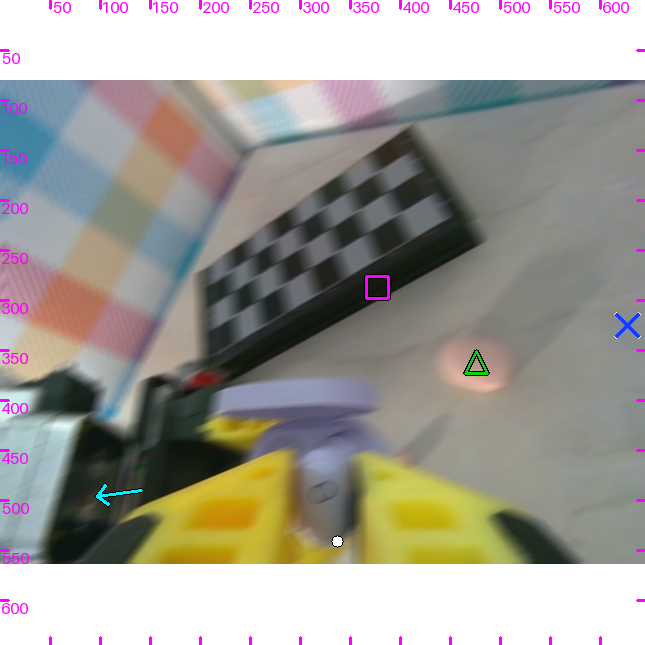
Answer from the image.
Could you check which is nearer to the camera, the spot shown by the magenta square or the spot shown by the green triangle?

The spot shown by the green triangle is closest.

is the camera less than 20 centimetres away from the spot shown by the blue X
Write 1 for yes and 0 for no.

0

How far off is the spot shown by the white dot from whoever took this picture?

Close to 8.3 centimetres.

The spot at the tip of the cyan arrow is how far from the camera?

Estimated at 12.8 centimetres.

